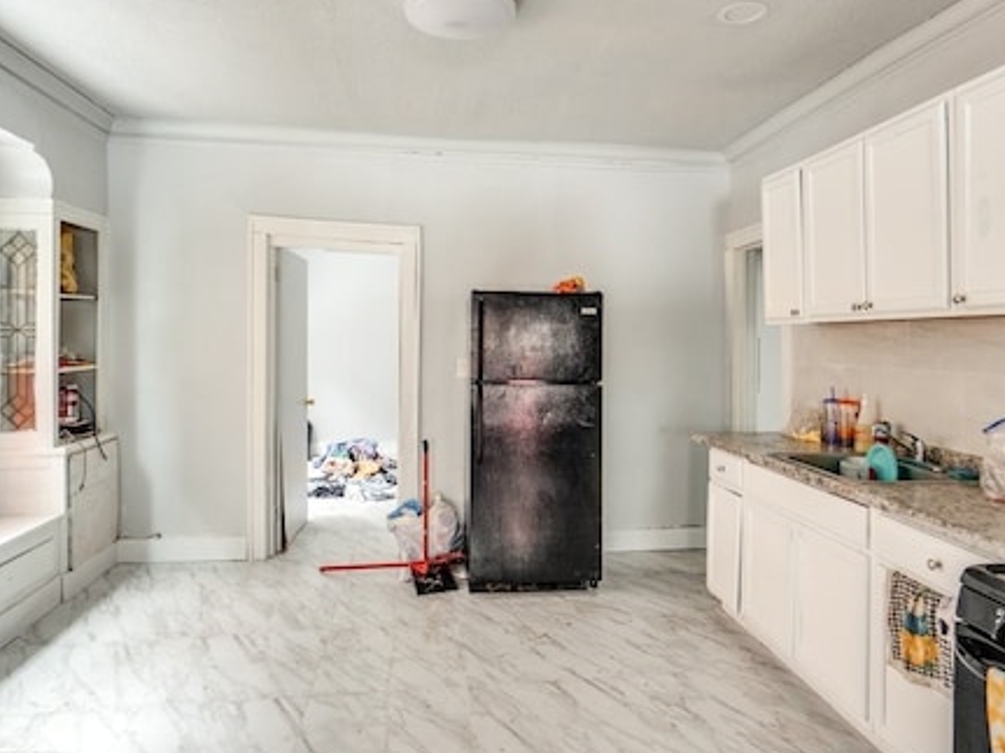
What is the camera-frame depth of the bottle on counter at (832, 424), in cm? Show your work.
Edge pixels: (831, 395), (831, 447)
Actual span across the line of sight ≈ 23.4 cm
Span in pixels = 447 - 395 = 52 px
Focal length ≈ 640 px
Distance from the camera = focal length · actual span / span in pixels = 640 · 23.4 / 52 = 288.0 cm
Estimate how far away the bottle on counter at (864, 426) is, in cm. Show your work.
Edge pixels: (870, 394), (861, 452)
Actual span across the line of sight ≈ 25.7 cm
Span in pixels = √((870 - 861)² + (452 - 394)²) = 59 px
Distance from the camera = focal length · actual span / span in pixels = 640 · 25.7 / 59 = 278.8 cm
